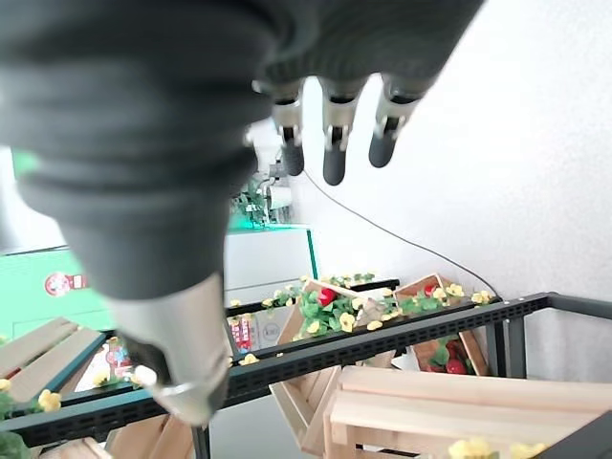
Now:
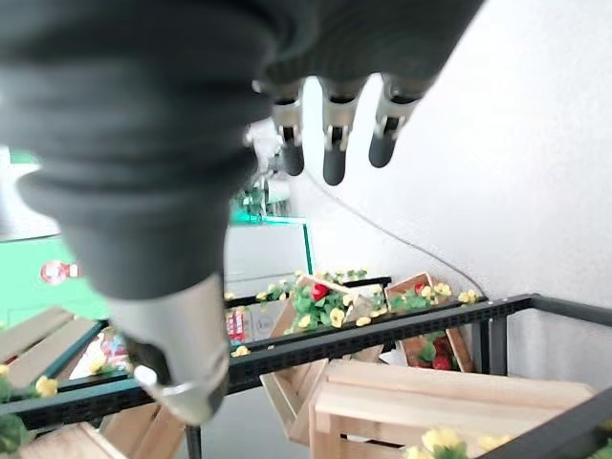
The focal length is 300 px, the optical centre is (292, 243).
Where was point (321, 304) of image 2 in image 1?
[330, 309]
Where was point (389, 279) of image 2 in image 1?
[397, 282]
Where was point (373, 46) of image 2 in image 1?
on the gripper
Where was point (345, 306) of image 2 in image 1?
[355, 310]
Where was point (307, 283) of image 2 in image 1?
[313, 288]
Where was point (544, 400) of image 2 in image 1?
[573, 403]
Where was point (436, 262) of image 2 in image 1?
[446, 263]
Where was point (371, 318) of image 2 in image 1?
[382, 322]
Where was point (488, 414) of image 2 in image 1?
[516, 420]
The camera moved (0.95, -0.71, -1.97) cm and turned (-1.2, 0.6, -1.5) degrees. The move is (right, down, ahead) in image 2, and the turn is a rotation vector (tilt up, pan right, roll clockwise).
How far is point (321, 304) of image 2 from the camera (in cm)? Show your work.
In image 1: (330, 309)
Lens distortion: small
With the camera's turn undone = (330, 309) rotated by (1.2, -0.6, 1.5) degrees = (325, 303)
Shift in x = 325 - 321 = 4 px, too small to triangulate
Estimated depth: about 99.9 cm
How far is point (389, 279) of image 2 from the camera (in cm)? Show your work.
In image 1: (397, 282)
Lens distortion: small
With the camera's turn undone = (397, 282) rotated by (1.2, -0.6, 1.5) degrees = (392, 278)
Shift in x = 392 - 389 = 3 px, too small to triangulate
Estimated depth: about 142.0 cm
